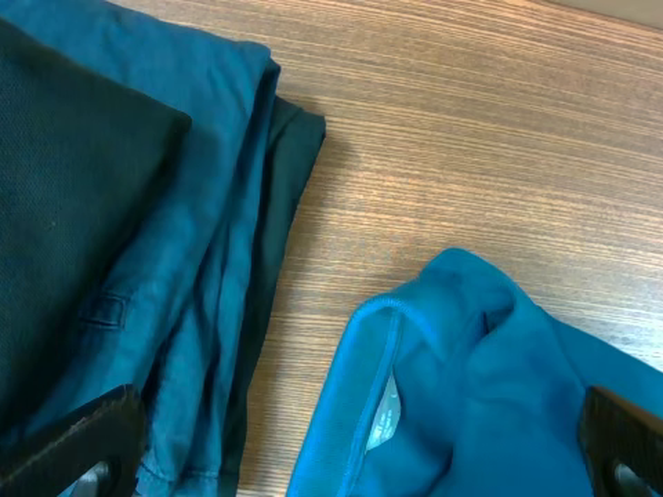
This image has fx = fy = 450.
From the current fingertip position, the small label is reached by moving 1cm right, 14cm down and 13cm forward.
The remaining forward travel before the fingers are even with the blue fabric near (495, 367) is 13cm.
Lining my fingers up with the blue fabric near (495, 367) takes a sideways move of 7cm right.
